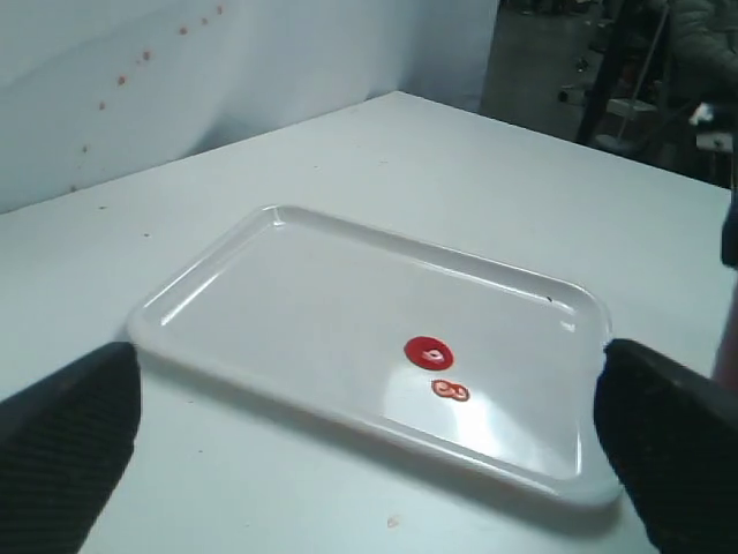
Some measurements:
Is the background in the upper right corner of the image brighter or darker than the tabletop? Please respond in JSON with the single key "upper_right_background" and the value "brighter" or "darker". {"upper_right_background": "darker"}
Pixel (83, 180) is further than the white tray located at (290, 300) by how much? 0.093 metres more distance.
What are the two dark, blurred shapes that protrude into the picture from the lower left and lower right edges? They appear to be the fingers of the gripper that carries the camera.
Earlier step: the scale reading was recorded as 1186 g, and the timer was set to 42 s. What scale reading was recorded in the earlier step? 1186 g
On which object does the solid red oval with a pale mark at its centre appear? The red oval appears on the white tray.
